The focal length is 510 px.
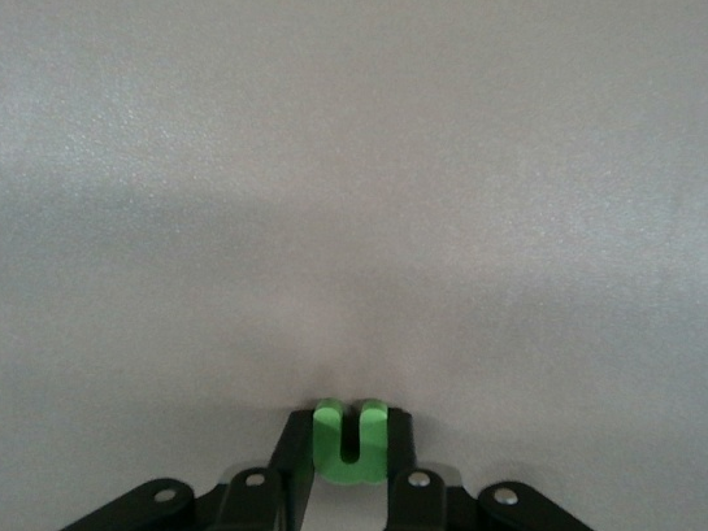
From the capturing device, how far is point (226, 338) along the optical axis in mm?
157

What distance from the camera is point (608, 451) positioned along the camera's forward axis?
6.09 inches

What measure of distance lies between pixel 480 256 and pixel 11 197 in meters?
0.143

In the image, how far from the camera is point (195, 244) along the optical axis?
15.5 centimetres

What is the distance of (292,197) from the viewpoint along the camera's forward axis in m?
0.154

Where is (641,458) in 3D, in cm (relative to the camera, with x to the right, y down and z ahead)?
(9.2, 6.2, 15.5)

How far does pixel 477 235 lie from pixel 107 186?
0.370 ft

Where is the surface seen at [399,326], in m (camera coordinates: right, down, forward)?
(0.014, 0.019, 0.155)

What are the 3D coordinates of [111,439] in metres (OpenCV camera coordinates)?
(-0.075, 0.054, 0.159)

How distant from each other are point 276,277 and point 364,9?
84mm

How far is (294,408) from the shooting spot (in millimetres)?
157

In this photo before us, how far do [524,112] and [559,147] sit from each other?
1.5 centimetres

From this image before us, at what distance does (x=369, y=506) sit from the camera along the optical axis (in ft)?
0.519

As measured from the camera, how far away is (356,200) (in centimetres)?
15.3

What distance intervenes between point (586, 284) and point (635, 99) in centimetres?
5.9

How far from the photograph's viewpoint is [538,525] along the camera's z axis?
97 millimetres

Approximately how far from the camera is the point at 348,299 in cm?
15.5

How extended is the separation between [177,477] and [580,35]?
0.604 ft
